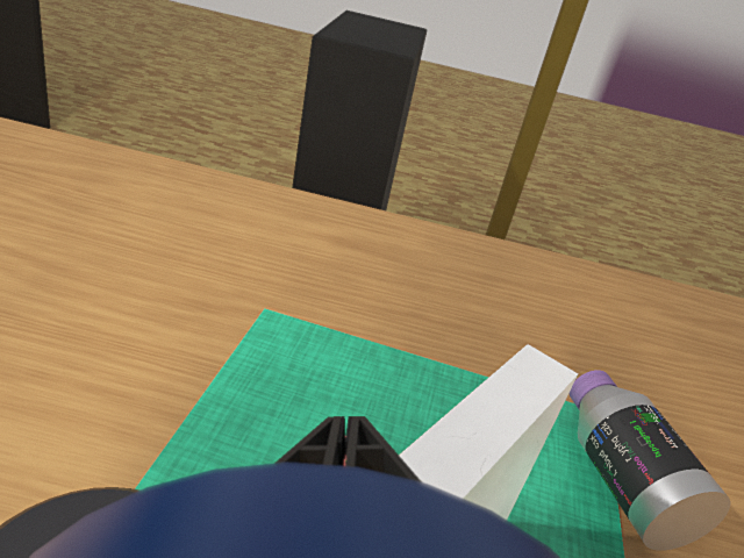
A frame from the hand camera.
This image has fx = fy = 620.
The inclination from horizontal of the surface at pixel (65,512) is 0 deg.
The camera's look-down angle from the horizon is 32 deg.
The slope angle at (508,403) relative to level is 0 deg.
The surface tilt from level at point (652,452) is 30 deg.
